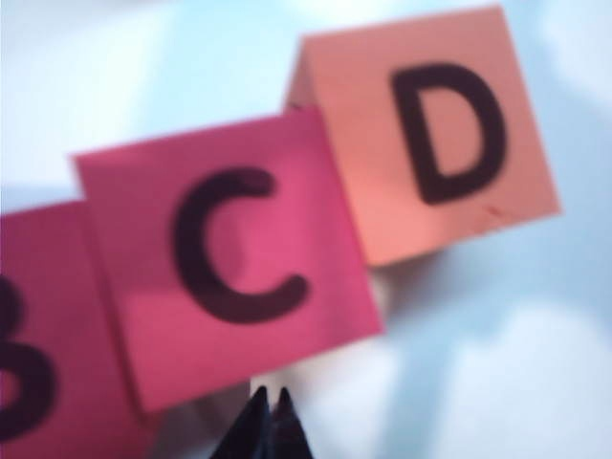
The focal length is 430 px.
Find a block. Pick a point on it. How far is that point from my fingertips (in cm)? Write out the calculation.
Where the fingertips would meet: at (271, 404), depth: about 9.5 cm
Block: at (422, 100), depth: about 9.8 cm
Forward = object depth - fingertip depth = 9.8 - 9.5 = 0.3 cm
Right of the fingertips: about 3.4 cm
Down from the fingertips: about -6.7 cm
Total distance = sqrt(forward^2 + right^2 + down^2) = sqrt(0.3^2 + 3.4^2 + (-6.7)^2) = 7.5 cm
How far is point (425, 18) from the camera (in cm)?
9.9
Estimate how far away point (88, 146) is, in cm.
13.1
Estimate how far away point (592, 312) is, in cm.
16.0
